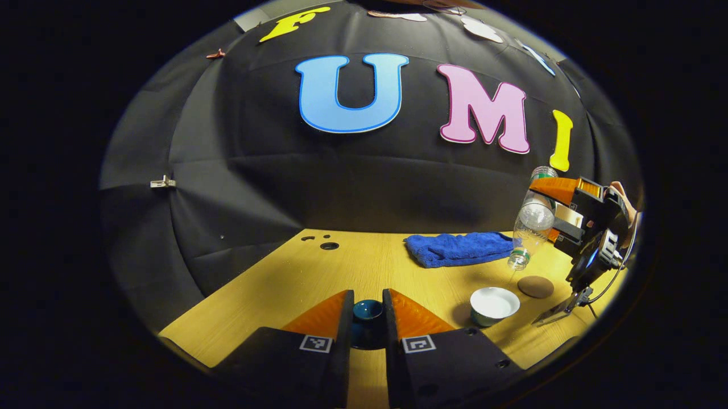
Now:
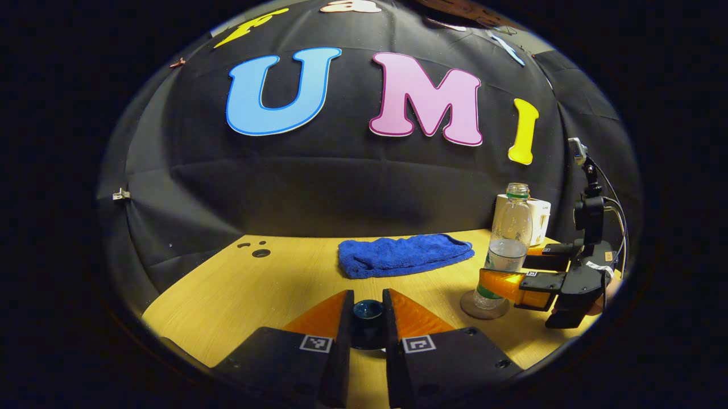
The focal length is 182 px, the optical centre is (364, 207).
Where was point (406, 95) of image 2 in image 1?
[469, 106]
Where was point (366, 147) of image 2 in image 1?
[436, 151]
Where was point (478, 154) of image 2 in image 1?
[525, 160]
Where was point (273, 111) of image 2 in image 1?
[352, 110]
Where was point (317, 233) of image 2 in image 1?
[383, 228]
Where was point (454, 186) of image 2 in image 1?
[505, 189]
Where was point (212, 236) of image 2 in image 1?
[271, 228]
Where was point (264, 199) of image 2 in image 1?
[335, 193]
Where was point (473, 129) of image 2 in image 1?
[522, 138]
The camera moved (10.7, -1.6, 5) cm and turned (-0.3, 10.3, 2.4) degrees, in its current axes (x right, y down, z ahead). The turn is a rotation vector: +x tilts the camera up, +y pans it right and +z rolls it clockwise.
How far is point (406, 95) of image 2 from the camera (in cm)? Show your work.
Match in image 1: (469, 106)
Lens distortion: too large to triangulate
Depth ≈ 38.6 cm
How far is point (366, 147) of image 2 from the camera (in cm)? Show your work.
Match in image 1: (436, 151)
Lens distortion: too large to triangulate
Depth ≈ 44.4 cm
